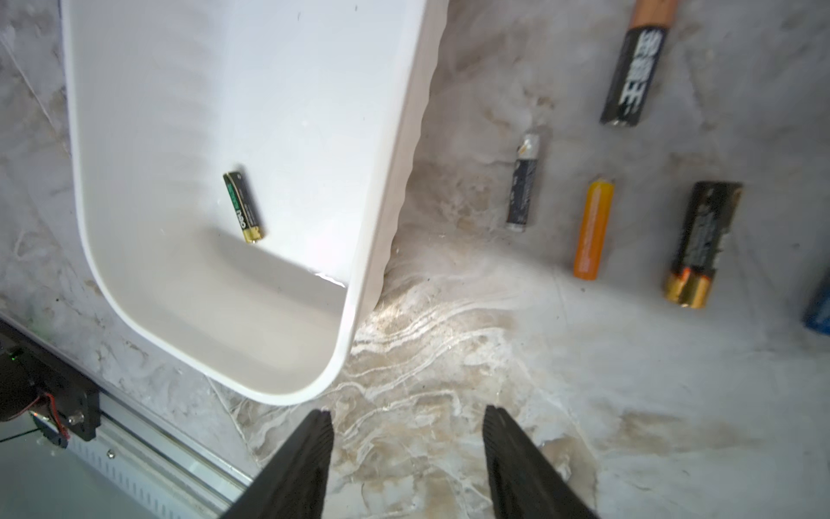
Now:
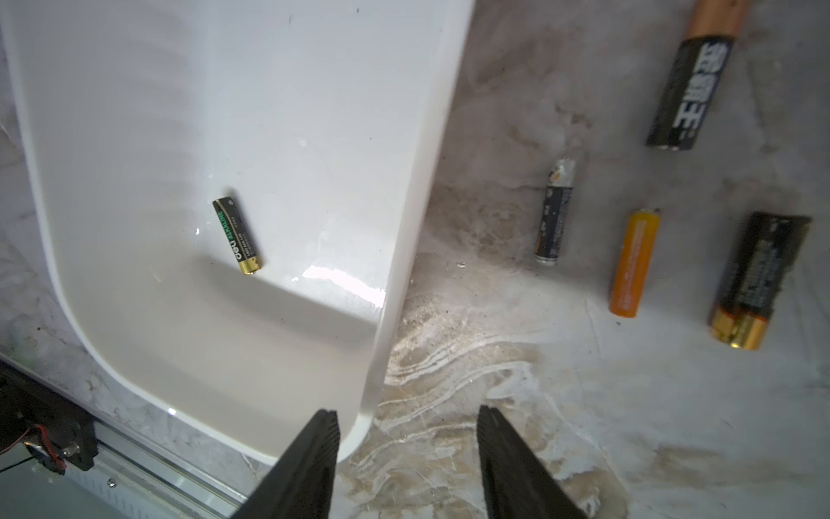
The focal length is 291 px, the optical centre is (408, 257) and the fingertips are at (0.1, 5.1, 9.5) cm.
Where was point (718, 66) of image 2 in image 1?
[654, 51]
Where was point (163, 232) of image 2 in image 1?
[178, 201]
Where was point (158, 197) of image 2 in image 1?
[175, 168]
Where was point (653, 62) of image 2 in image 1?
[605, 51]
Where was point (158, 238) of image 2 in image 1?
[172, 205]
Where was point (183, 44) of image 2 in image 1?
[208, 37]
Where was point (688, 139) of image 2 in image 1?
[632, 114]
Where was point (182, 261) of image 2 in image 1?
[192, 230]
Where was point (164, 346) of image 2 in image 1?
[171, 299]
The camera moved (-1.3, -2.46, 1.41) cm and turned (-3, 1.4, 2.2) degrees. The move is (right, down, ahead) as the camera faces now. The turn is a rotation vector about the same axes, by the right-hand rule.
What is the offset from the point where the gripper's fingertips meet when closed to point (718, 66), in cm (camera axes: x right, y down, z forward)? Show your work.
In image 1: (654, 51)
Lens distortion: small
Without the rotation = (654, 51) rotated by (3, -1.4, -2.2) degrees = (643, 22)
Parallax in x = 643 − 718 = -75 px
Pixels from centre = 643 − 408 = 235 px
Depth = (focal length × move right − pixels from centre × move ahead) ÷ parallax = (291 × (-1.3) − 235 × 1.41) ÷ (-75) = (-378.3 − 331.35) ÷ (-75) = -709.65 ÷ (-75) = 9.5 cm
Right of the camera ≈ 10.2 cm
Down from the camera ≈ -5.8 cm
From the fingertips = (right, down, depth) − fingertips = (10.2, -5.8, 9.5) − (0.1, 5.1, 9.5) = (10.1, -10.9, 0.0) cm
If I closed now, would that point be between the fingertips? no
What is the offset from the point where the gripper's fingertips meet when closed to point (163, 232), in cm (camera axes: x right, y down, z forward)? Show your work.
In image 1: (178, 201)
Lens distortion: small
Without the rotation = (178, 201) rotated by (3, -1.4, -2.2) degrees = (161, 193)
Parallax in y = 193 − 232 = -39 px
Pixels from centre = 193 − 257 = -64 px
Depth = (focal length × move down − pixels from centre × move ahead) ÷ parallax = (291 × (-2.46) − (-64) × 1.41) ÷ (-39) = (-715.86 − (-90.24)) ÷ (-39) = -625.62 ÷ (-39) = 16.0 cm
Right of the camera = (x − centre x) × depth ÷ focal length = (163 − 408) × 16.0 ÷ 291 = -13.5 cm
Down from the camera = (y − centre y) × depth ÷ focal length = (232 − 257) × 16.0 ÷ 291 = -1.4 cm
From the fingertips = (right, down, depth) − fingertips = (-13.5, -1.4, 16.0) − (0.1, 5.1, 9.5) = (-13.6, -6.5, 6.5) cm
If I closed now, would that point be between the fingertips? no
